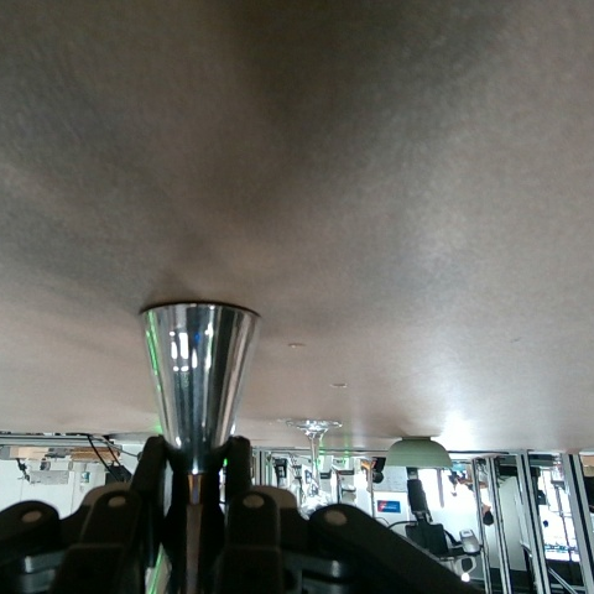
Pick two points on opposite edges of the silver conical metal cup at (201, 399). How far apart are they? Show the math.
Physical span ~ 5.1 cm
Endpoints: (201, 303), (201, 473)
Span in the image = 473 - 303 = 170 px
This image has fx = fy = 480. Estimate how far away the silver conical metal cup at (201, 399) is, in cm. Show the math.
Depth = focal length * physical span / span in the image = 480 * 5.1 / 170 = 14.4 cm
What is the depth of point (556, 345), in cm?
18.8
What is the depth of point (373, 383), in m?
0.285
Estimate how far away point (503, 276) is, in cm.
11.9
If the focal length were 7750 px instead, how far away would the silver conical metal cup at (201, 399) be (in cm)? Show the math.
Depth = focal length * physical span / span in the image = 7750 * 5.1 / 170 = 232.5 cm
